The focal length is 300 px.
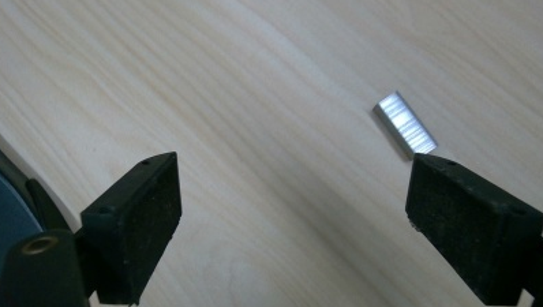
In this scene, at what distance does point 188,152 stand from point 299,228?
2.91 inches

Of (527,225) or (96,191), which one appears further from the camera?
(96,191)

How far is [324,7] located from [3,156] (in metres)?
0.21

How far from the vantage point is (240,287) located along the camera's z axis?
15.5 cm

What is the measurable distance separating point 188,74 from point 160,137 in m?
0.04

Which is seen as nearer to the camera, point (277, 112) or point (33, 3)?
point (277, 112)

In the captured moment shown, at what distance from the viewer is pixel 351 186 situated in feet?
0.51

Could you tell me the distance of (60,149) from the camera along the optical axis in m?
0.17

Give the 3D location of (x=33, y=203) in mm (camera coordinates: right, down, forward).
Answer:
(-130, 28, 160)

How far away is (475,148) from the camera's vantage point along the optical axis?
0.15m

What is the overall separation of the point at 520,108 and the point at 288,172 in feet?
0.41

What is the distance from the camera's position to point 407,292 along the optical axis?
147mm

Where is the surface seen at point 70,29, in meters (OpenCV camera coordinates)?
(-0.129, -0.079, 0.186)

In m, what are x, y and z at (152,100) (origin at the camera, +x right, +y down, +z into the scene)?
(-0.070, -0.031, 0.174)

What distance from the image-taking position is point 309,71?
166mm

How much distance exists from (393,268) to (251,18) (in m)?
0.16

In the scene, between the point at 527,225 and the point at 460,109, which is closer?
the point at 527,225

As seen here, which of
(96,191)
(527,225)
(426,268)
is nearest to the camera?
(527,225)

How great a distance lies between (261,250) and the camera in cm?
15.6

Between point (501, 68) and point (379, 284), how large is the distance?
12.9 centimetres

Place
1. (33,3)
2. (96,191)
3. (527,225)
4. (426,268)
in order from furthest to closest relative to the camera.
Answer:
(33,3)
(96,191)
(426,268)
(527,225)

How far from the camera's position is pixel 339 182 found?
15.7 cm

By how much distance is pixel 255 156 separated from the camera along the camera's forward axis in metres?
0.16
